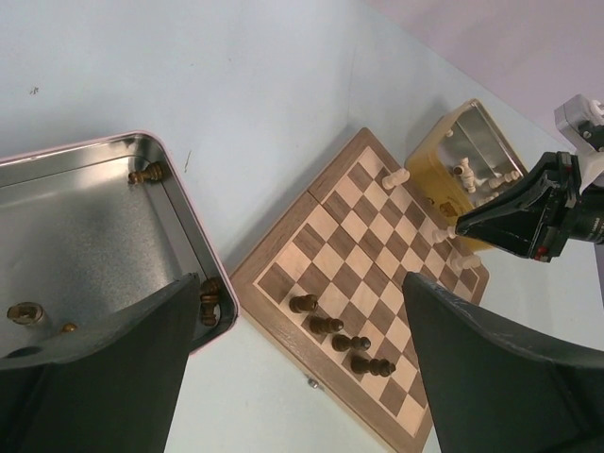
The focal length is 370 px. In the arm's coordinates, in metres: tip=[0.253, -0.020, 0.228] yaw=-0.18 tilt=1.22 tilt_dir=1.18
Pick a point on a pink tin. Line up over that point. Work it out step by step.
Pink tin: at (85, 217)
Where the gripper would land: (184, 309)
Gap right in the image ≈ -0.089 m
Gap up in the image ≈ 0.071 m
Image right, in the arm's axes = (cos(yaw), sin(yaw)) = (cos(-0.18), sin(-0.18)) = (0.984, -0.179)
Image up, in the arm's axes = (-sin(yaw), cos(yaw)) = (0.179, 0.984)
Move = gap right × image right + gap up × image up = -0.089 × (0.984, -0.179) + 0.071 × (0.179, 0.984) = (-0.075, 0.086) m
New position = tip + move = (0.253, -0.020) + (-0.075, 0.086) = (0.178, 0.066) m
Distance to move = √((-0.075)² + 0.086²) = 0.114 m
Already lined up (within 0.02 m)? 0.114 ≥ 0.02, so no
